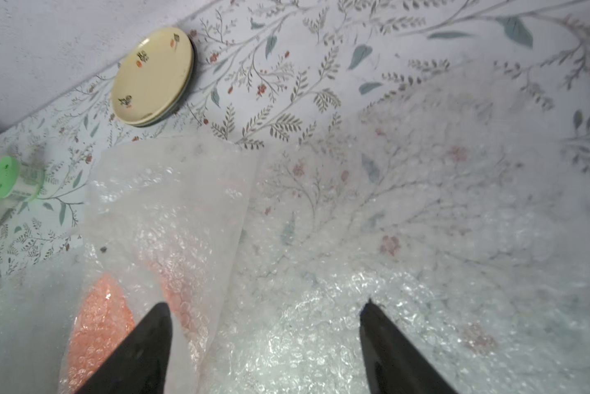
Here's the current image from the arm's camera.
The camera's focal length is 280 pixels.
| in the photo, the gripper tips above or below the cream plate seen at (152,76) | below |
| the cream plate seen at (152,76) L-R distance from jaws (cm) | left: 17.9 |
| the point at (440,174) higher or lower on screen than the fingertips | higher |
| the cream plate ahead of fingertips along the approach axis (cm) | 37.5 |
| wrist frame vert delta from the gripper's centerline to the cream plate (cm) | up: 1.1 |
